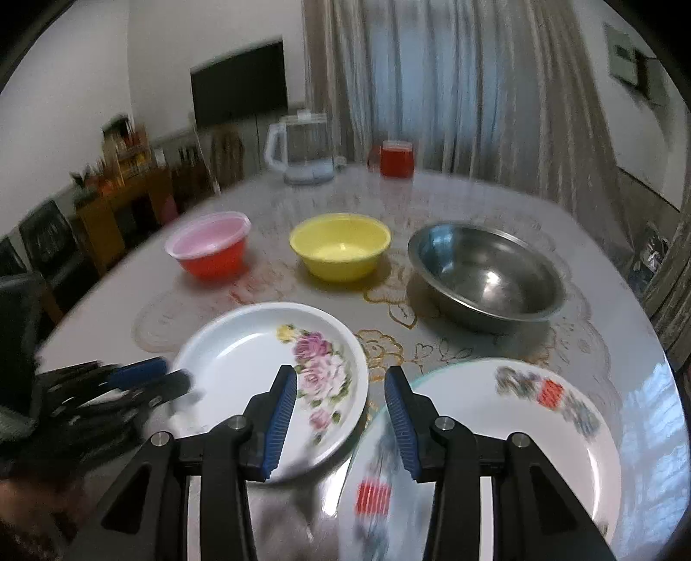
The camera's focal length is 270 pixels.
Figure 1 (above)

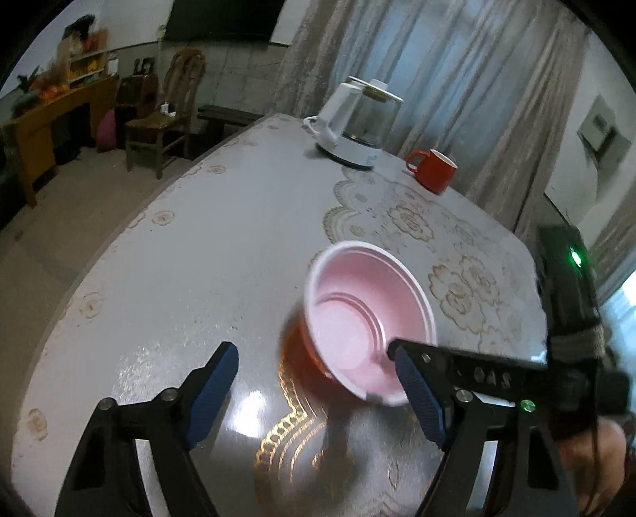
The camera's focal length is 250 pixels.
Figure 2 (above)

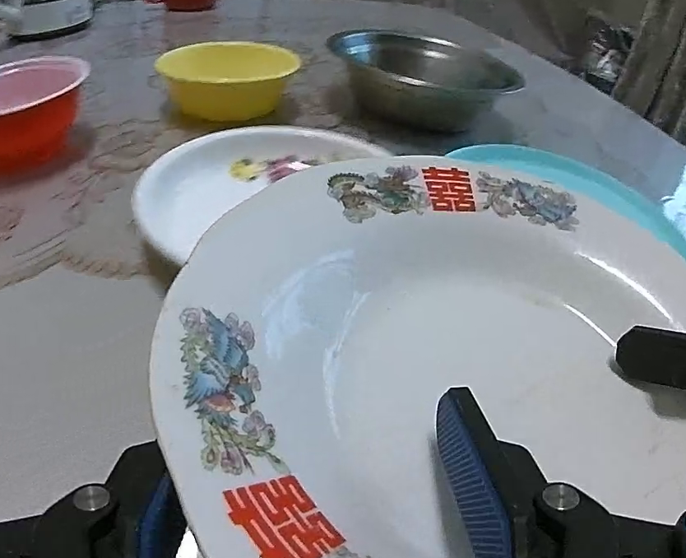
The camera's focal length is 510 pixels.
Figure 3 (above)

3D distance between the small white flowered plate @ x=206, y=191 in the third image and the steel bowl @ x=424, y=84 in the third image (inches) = 7
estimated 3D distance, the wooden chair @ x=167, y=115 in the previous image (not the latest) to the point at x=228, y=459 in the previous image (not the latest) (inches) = 80
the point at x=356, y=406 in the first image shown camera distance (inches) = 6
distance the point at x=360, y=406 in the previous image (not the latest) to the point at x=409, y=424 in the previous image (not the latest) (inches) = 2
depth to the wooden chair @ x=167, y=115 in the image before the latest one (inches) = 49
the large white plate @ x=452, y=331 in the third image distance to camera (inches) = 6
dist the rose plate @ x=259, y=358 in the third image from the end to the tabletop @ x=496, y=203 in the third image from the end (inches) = 24
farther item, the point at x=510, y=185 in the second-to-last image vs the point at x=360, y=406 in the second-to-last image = point at x=510, y=185 in the second-to-last image
